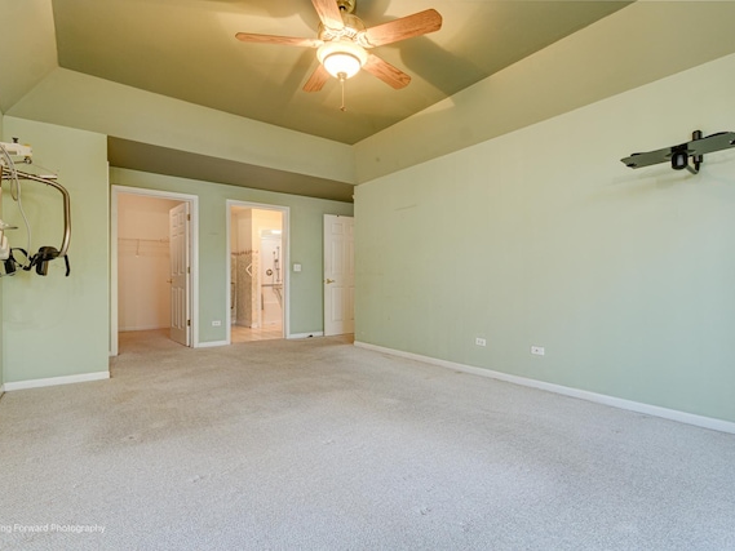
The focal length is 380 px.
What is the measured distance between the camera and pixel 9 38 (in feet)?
8.79

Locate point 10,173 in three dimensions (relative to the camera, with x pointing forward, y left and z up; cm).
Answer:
(291, 268, 77)

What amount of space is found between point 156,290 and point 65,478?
6.79m

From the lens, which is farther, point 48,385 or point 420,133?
point 420,133

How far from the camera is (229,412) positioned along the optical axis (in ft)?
9.66

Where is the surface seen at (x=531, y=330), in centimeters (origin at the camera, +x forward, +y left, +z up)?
(364, -159, -54)

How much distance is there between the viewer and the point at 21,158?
3.19 meters

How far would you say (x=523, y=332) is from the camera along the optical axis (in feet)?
12.1

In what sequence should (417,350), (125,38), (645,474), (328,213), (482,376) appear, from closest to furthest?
(645,474)
(125,38)
(482,376)
(417,350)
(328,213)

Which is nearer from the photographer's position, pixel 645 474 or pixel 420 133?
pixel 645 474

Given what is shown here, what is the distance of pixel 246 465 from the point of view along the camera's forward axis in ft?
6.89

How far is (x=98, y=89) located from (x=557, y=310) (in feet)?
16.1

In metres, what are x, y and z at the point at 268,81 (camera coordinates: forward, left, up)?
(3.81, 0.99, 1.94)

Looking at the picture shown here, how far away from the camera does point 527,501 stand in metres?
1.75

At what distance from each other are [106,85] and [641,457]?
17.6 feet

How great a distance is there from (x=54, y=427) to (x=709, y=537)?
371 cm

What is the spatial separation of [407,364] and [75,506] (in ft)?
11.1

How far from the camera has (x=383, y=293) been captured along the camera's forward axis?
5.41 m

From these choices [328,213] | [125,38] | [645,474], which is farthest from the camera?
[328,213]

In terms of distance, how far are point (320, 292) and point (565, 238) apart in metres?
4.44

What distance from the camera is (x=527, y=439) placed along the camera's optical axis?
2438 mm

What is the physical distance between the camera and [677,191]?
2758mm

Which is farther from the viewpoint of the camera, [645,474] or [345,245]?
[345,245]
